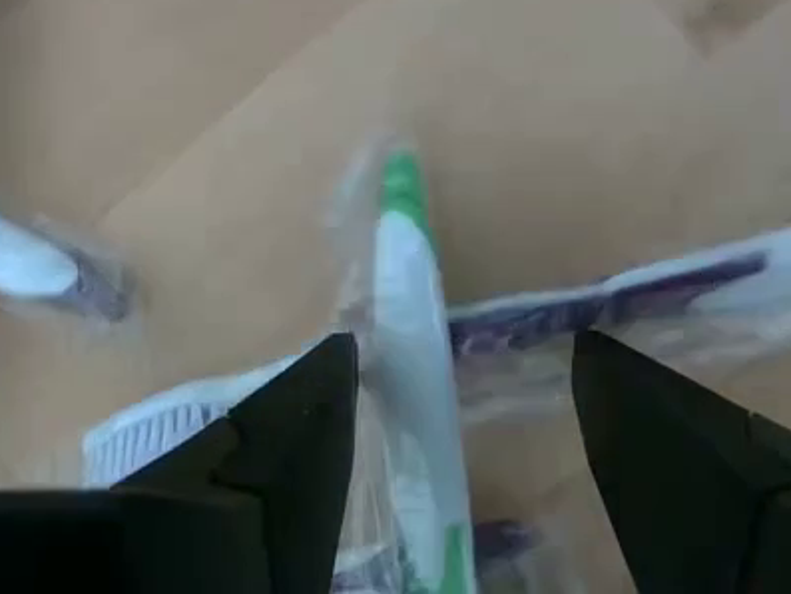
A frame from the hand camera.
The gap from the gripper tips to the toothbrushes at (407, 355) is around 0.011 m.
